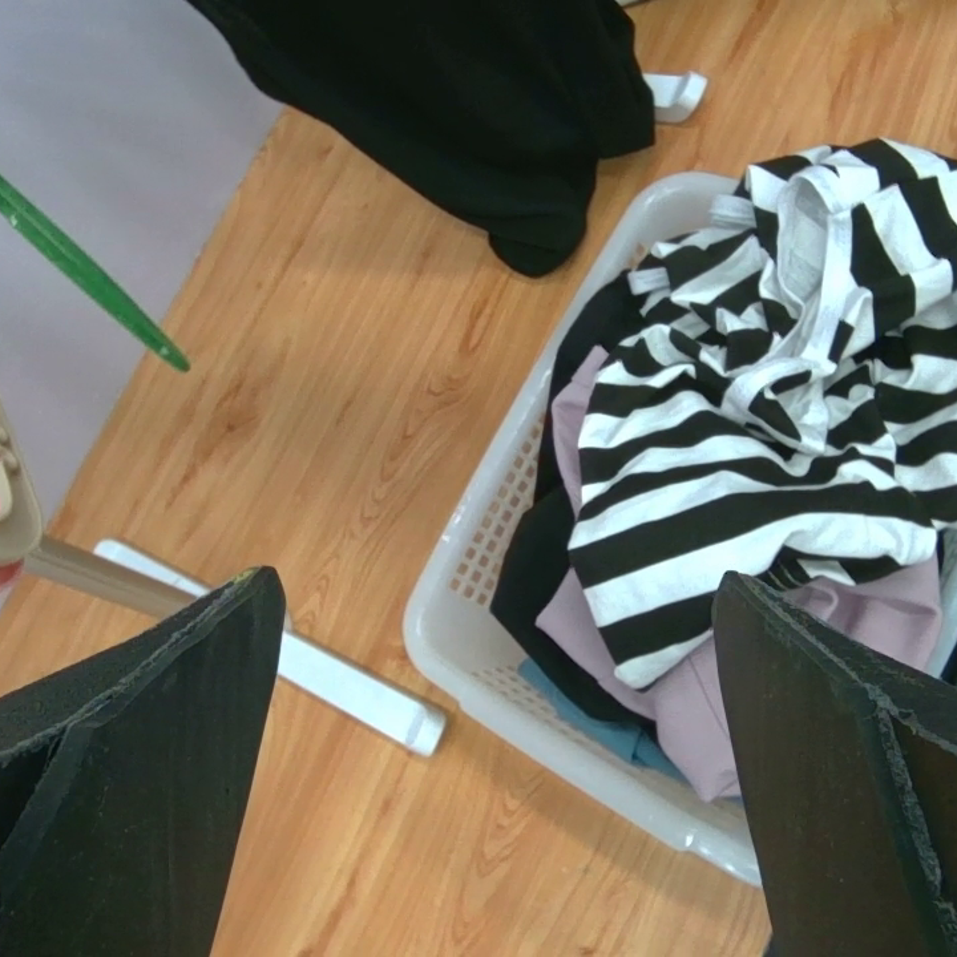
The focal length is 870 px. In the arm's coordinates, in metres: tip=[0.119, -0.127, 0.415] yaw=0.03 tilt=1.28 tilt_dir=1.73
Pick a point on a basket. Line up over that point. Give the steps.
Basket: pixel (488, 500)
Going straight down, the gripper lands at: (785, 759)
Error right in the picture ≈ -0.144 m
Error up in the picture ≈ 0.145 m
Picture right, in the arm's axes = (cos(yaw), sin(yaw)) = (cos(0.03), sin(0.03)) = (1.000, 0.030)
Picture up, in the arm's axes = (-sin(yaw), cos(yaw)) = (-0.030, 1.000)
Move = error right × picture right + error up × picture up = -0.144 × (1.000, 0.030) + 0.145 × (-0.030, 1.000) = (-0.148, 0.141) m
Goal = tip + move = (0.119, -0.127) + (-0.148, 0.141) = (-0.029, 0.014) m
Distance to move = √((-0.148)² + 0.141²) = 0.204 m
Already lined up (within 0.02 m)? 0.204 ≥ 0.02, so no
